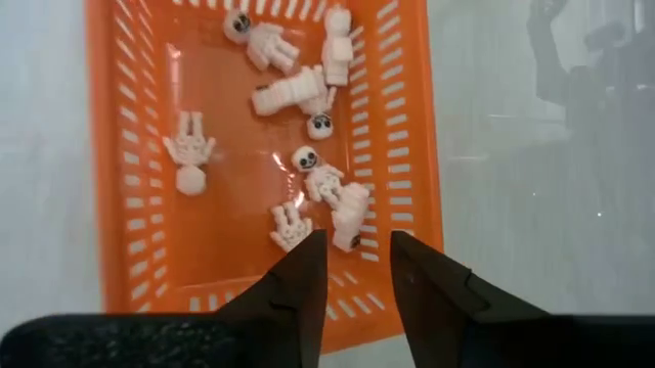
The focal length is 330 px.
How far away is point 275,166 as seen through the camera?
6.28 inches

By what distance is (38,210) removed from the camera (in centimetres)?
12.9

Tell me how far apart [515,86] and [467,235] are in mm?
110

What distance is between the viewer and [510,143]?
0.735ft

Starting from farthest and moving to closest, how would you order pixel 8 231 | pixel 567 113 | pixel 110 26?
pixel 567 113 > pixel 8 231 > pixel 110 26

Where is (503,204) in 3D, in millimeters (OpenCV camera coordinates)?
(115, 12, 221)

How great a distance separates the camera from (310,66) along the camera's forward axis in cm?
16.5

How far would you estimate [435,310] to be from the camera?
7.2 centimetres

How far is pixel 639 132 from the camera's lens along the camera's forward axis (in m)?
0.28

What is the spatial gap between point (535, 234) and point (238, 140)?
0.21 metres

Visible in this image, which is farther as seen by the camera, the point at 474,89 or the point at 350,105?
the point at 474,89

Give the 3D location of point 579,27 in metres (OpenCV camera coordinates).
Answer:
(0.194, -0.125, 0.255)

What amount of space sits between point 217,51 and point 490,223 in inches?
7.49

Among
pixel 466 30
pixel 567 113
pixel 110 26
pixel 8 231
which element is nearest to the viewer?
pixel 110 26

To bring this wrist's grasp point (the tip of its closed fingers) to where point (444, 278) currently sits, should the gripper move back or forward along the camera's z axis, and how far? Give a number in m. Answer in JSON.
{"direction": "back", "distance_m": 0.037}

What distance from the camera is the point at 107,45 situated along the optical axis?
0.307 feet

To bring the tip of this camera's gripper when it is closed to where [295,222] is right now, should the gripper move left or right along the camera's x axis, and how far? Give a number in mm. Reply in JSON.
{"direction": "left", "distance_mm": 27}

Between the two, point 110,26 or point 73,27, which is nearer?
point 110,26

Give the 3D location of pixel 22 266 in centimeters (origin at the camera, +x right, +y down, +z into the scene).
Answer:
(-11.9, 3.0, 12.7)

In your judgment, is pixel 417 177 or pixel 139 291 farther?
pixel 417 177

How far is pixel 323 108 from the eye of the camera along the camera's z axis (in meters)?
0.16

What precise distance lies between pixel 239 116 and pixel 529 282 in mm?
219

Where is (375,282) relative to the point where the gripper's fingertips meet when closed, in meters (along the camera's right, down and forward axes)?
(0.010, 0.024, 0.041)

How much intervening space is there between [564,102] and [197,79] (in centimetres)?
25.5

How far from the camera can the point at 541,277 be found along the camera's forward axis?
233mm

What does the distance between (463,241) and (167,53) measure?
0.19 meters

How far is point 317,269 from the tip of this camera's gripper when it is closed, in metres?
0.03
